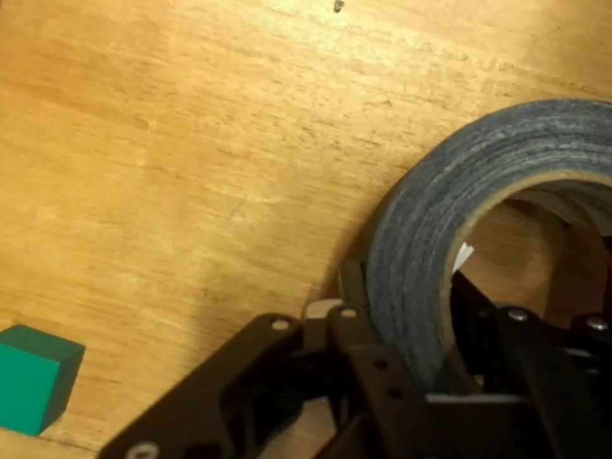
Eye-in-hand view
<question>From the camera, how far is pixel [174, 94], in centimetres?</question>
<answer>20.1 centimetres</answer>
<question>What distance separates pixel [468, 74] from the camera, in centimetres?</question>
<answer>20.3 centimetres</answer>
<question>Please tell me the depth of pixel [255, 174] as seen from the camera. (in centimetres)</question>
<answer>20.4 centimetres</answer>
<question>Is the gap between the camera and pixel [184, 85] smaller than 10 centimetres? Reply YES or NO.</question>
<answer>NO</answer>
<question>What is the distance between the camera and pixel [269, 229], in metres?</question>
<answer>0.205 metres</answer>
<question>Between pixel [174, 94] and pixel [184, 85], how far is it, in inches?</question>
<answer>0.2 inches</answer>
